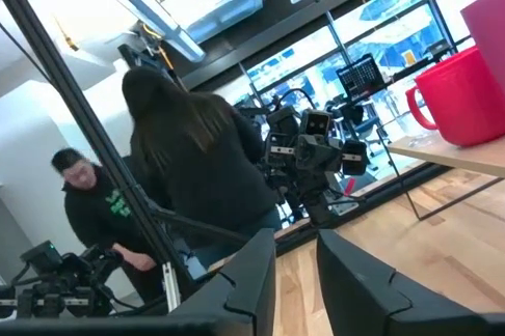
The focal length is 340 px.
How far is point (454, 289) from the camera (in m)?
0.395
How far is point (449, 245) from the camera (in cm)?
48.1
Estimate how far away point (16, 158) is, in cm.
353.4
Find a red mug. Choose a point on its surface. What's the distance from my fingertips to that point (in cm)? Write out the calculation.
Where the fingertips would meet: at (304, 244), depth ≈ 10.9 cm
Red mug: at (458, 87), depth ≈ 32.4 cm
Forward = object depth - fingertip depth = 32.4 - 10.9 = 21.5 cm
Right of the fingertips ≈ 17.0 cm
Down from the fingertips ≈ -11.4 cm
Total distance = √(forward² + right² + down²) = √(21.5² + 17.0² + (-11.4)²) = 29.7 cm
